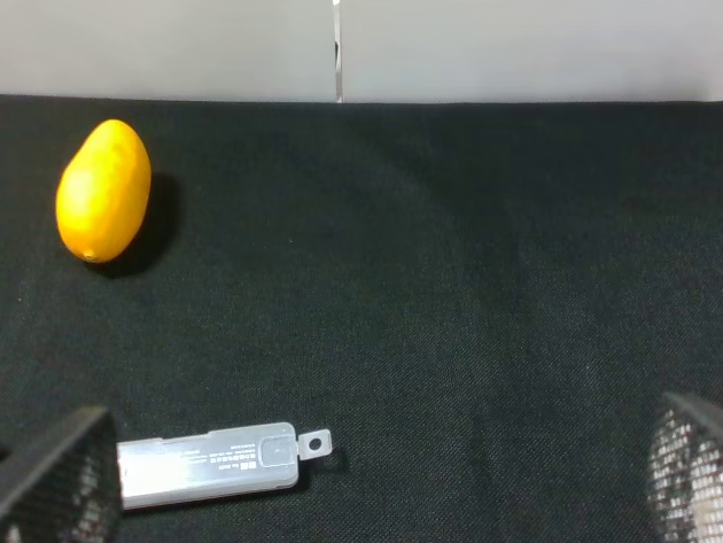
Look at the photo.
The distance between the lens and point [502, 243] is 0.535 m.
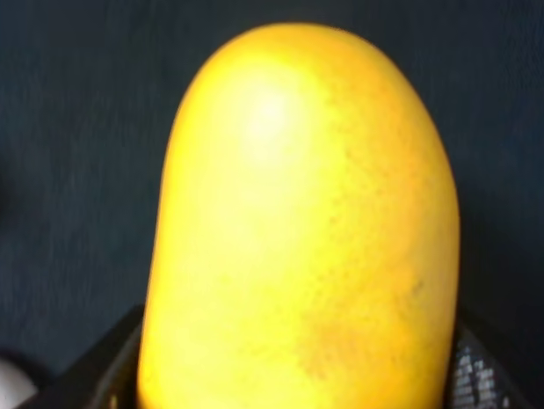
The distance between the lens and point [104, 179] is 0.296 m.
